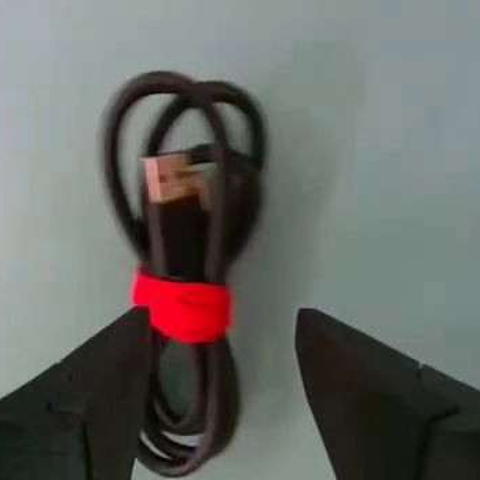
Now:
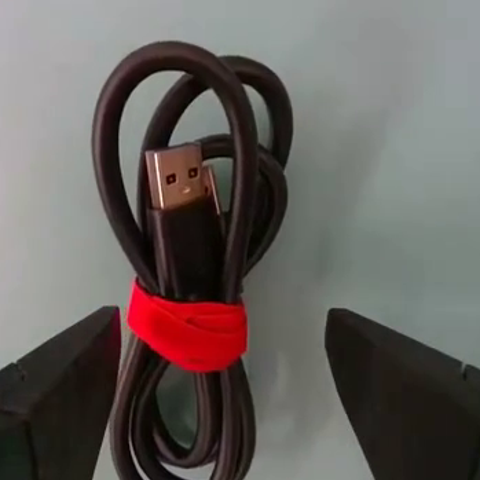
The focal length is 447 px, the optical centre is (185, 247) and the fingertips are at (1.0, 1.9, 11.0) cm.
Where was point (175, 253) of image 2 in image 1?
[167, 240]
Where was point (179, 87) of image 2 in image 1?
[167, 106]
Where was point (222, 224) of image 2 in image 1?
[208, 218]
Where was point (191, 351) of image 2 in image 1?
[182, 324]
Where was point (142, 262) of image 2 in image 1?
[139, 249]
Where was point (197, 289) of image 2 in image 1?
[186, 270]
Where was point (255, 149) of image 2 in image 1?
[231, 157]
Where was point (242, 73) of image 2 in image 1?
[222, 95]
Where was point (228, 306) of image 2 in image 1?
[214, 285]
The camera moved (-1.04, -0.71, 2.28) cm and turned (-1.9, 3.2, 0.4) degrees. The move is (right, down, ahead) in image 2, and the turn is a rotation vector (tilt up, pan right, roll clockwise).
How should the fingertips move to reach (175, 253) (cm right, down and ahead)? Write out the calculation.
Match in image 1: (167, 240)
Lens distortion: small
Without the rotation = (167, 240) rotated by (1.9, -3.2, -0.4) degrees = (142, 225)
Shift in x = 142 - 175 = -33 px
Pixels from centre = 142 - 185 = -43 px
Depth = (focal length * move right - pixels from centre * move ahead) / shift = (447 * (-1.04) - (-43) * 2.28) / (-33) = (-464.88 - (-98.04)) / (-33) = -366.84 / (-33) = 11.1 cm
Right of the camera = (x - centre x) * depth / focal length = (175 - 185) * 11.1 / 447 = -0.2 cm
Down from the camera = (y - centre y) * depth / focal length = (253 - 247) * 11.1 / 447 = 0.1 cm
Offset = (right, down, depth) - fingertips = (-0.2, 0.1, 11.1) - (1.0, 1.9, 11.0) = (-1.2, -1.8, 0.1) cm
Between the fingers? maybe
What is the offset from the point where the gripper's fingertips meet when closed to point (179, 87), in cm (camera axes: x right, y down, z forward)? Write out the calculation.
Match in image 1: (167, 106)
Lens distortion: small
Without the rotation = (167, 106) rotated by (1.9, -3.2, -0.4) degrees = (141, 89)
Shift in x = 141 - 179 = -38 px
Pixels from centre = 141 - 185 = -44 px
Depth = (focal length * move right - pixels from centre * move ahead) / shift = (447 * (-1.04) - (-44) * 2.28) / (-38) = (-464.88 - (-100.32)) / (-38) = -364.56 / (-38) = 9.6 cm
Right of the camera = (x - centre x) * depth / focal length = (179 - 185) * 9.6 / 447 = -0.1 cm
Down from the camera = (y - centre y) * depth / focal length = (87 - 247) * 9.6 / 447 = -3.4 cm
Offset = (right, down, depth) - fingertips = (-0.1, -3.4, 9.6) - (1.0, 1.9, 11.0) = (-1.1, -5.3, -1.4) cm
Between the fingers? no
